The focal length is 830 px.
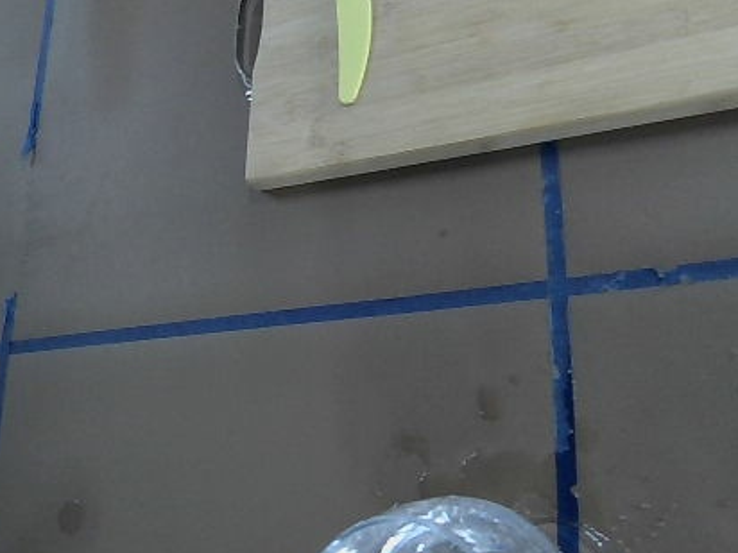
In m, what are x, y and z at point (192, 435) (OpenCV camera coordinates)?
(-0.109, 0.099, 0.507)

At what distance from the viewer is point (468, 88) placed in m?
0.474

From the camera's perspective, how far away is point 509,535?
0.890 ft

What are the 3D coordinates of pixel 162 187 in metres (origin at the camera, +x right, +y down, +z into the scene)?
(-0.144, -0.062, 0.575)

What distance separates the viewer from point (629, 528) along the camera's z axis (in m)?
0.389

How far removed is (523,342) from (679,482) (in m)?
0.101

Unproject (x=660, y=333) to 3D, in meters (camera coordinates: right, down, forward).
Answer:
(0.142, 0.028, 0.408)

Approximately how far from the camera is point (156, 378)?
531 millimetres

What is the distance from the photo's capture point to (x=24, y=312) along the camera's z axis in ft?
1.967

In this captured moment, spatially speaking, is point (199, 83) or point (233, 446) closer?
point (233, 446)

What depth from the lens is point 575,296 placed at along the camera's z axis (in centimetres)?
43.1

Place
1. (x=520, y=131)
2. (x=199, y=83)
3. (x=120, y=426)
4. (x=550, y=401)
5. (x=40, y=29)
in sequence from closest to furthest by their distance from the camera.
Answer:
1. (x=550, y=401)
2. (x=520, y=131)
3. (x=120, y=426)
4. (x=199, y=83)
5. (x=40, y=29)

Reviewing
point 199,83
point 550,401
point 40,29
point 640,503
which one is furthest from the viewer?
point 40,29

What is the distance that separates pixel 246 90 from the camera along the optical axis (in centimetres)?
56.6

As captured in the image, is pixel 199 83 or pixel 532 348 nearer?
pixel 532 348

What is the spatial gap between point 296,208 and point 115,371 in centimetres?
16.5

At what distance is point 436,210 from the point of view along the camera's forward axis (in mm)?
479

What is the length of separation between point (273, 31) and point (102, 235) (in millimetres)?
187

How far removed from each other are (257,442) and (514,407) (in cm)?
15.6

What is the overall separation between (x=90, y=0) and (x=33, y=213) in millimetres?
180

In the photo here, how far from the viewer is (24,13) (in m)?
0.695

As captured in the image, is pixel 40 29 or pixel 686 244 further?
pixel 40 29

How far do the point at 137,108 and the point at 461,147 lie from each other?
0.265 m
